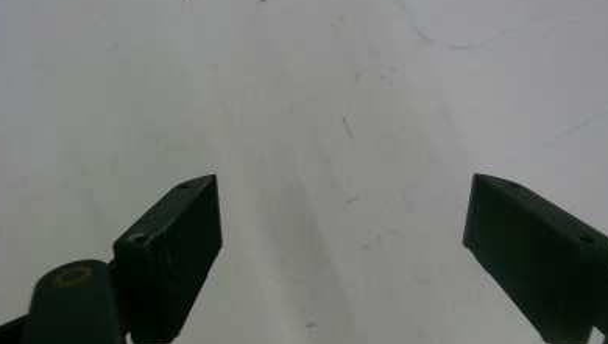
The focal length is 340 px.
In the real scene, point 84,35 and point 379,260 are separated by 0.206 m, point to point.
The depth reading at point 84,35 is 0.190 m.
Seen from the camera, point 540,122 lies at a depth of 0.200 m.
